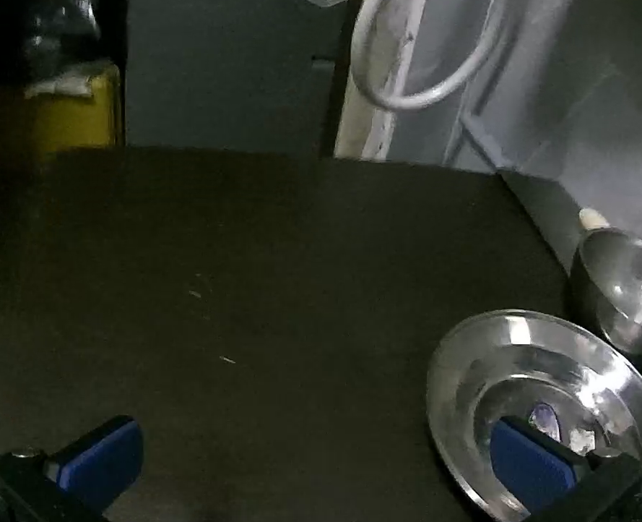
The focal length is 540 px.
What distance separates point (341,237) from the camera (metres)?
0.383 metres
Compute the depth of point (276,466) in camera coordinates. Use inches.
9.4 inches
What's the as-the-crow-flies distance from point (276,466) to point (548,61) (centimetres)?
50.5 centimetres
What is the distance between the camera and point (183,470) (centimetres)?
22.7 centimetres
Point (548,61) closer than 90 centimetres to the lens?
Yes
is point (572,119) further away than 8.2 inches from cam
Yes
